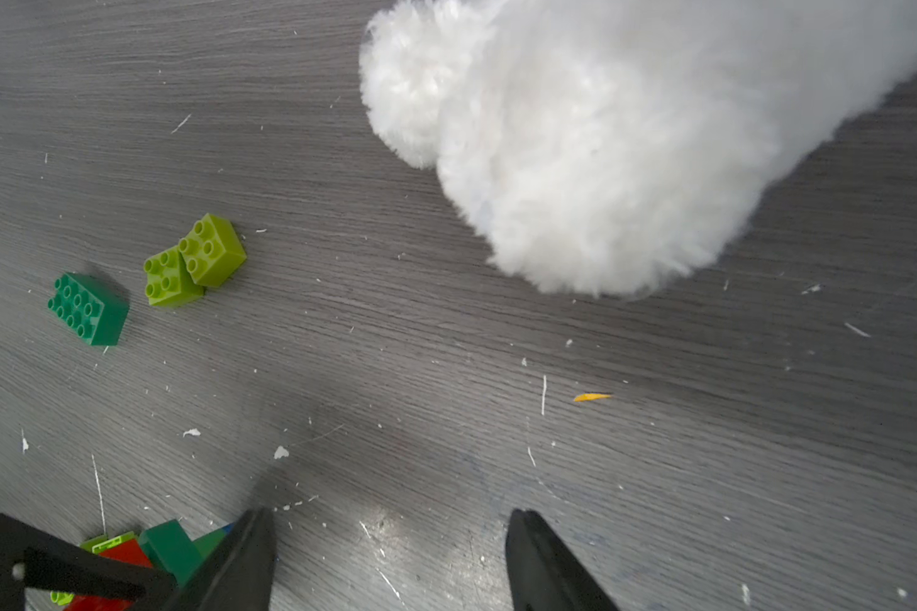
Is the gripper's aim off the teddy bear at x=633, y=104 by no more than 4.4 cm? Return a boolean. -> false
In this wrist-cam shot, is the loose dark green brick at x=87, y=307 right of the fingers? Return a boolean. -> false
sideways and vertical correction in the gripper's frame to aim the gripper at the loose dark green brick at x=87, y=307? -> left 23.6 cm; down 6.6 cm
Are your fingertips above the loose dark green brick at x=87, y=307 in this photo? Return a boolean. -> false
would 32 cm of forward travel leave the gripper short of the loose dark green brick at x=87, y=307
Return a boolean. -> false
